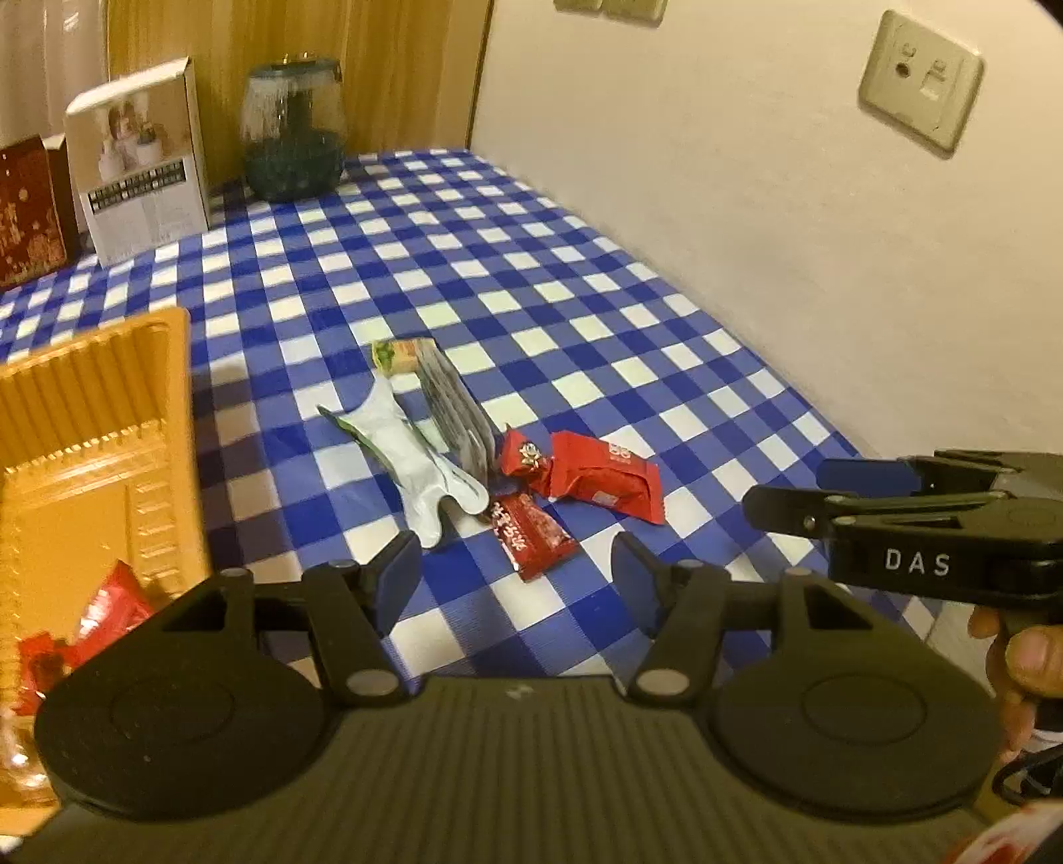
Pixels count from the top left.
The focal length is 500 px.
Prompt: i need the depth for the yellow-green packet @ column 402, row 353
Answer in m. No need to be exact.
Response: Roughly 0.32 m

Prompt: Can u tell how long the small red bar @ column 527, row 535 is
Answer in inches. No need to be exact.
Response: Roughly 2 in

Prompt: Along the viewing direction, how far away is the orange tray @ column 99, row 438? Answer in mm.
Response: Roughly 240 mm

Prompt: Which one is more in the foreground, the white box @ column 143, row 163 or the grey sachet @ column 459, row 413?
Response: The grey sachet

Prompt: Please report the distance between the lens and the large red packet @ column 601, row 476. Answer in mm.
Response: Roughly 263 mm

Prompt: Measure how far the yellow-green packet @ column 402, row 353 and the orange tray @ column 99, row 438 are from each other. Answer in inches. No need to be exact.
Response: Roughly 9 in

